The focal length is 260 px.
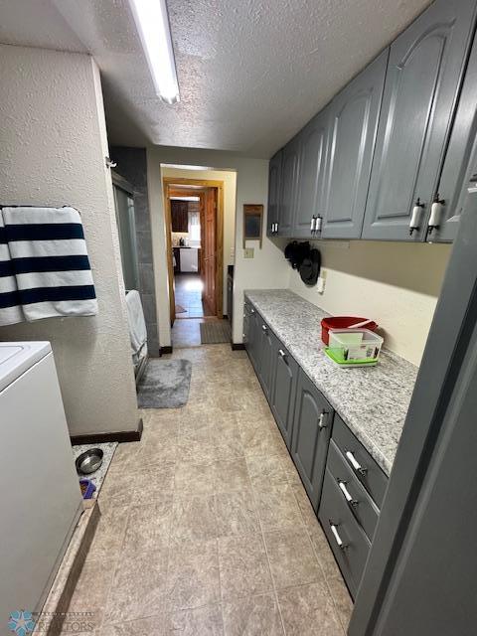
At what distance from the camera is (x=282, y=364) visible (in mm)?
1770

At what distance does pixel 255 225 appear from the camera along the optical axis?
2924 millimetres

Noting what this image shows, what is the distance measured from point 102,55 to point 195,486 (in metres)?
2.32

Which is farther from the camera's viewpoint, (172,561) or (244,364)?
(244,364)

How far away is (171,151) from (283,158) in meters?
1.16

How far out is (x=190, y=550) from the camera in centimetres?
123

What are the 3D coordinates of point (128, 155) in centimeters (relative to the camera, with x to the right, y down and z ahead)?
(-107, -159, 250)

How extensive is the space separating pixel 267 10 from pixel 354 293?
1.48 m

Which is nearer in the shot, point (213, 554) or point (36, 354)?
point (36, 354)

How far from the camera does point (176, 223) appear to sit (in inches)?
361

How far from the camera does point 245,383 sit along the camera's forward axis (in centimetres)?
265

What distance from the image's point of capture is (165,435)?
1.95m

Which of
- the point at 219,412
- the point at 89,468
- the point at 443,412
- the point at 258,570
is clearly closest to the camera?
the point at 443,412

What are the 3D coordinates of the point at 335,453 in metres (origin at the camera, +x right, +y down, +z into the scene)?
(0.42, 0.58, 1.10)

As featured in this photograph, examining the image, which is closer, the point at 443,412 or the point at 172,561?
the point at 443,412

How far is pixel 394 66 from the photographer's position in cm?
102

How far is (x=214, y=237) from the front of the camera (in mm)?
4141

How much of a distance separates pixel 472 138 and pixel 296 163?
148 centimetres

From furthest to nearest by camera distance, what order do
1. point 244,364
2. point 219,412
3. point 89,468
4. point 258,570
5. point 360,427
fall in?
point 244,364
point 219,412
point 89,468
point 258,570
point 360,427

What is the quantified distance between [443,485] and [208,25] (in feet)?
5.38

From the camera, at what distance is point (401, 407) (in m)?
1.03

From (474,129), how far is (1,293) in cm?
195

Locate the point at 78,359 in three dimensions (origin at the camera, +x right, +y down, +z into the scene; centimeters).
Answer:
(-103, 27, 164)
